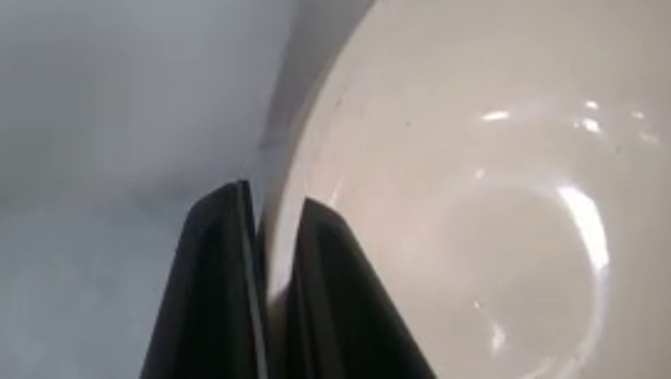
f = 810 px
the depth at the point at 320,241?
10.3 centimetres
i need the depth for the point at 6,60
39.3 centimetres
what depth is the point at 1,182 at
54.3 centimetres
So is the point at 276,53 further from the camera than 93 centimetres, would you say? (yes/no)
no
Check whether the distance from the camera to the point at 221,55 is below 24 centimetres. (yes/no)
no
